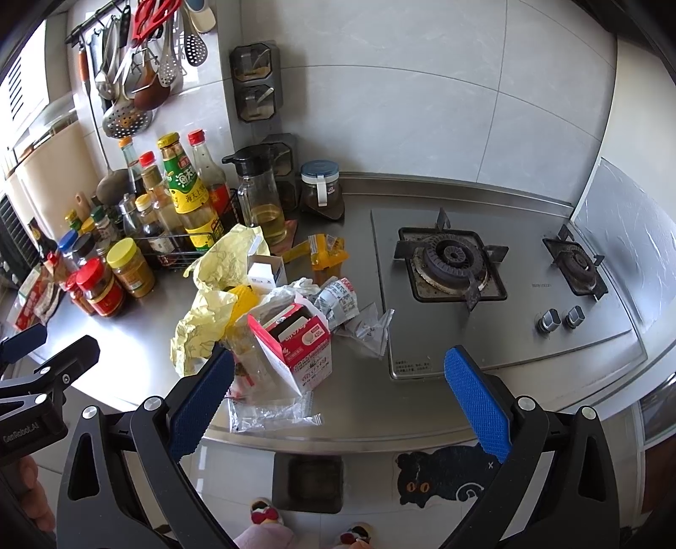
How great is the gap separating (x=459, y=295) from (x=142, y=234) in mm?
622

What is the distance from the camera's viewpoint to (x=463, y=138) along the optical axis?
54.0cm

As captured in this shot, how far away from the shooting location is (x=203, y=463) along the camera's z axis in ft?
2.724

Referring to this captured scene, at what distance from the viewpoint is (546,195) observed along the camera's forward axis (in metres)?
0.629

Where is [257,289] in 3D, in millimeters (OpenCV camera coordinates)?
(-125, 18, 391)

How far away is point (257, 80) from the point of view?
1.252ft

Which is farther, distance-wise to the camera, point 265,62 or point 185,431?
point 265,62

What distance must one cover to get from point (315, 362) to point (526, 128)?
76.6 cm

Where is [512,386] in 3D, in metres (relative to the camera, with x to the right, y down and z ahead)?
(0.275, 0.171, 0.313)

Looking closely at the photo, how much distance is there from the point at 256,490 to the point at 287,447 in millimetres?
884

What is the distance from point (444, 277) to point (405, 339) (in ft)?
0.485

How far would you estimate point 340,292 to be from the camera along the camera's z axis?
0.370 meters

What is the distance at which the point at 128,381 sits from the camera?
1.018ft

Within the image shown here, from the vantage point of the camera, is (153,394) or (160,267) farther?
(160,267)

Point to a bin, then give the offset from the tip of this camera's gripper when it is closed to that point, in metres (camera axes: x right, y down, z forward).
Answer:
(307, 482), offset (-0.102, 0.658, 0.548)

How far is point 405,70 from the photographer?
1.397 ft

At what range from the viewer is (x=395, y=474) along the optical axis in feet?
2.732

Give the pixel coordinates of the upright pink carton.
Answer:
(298,344)

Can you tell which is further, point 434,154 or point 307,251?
point 434,154
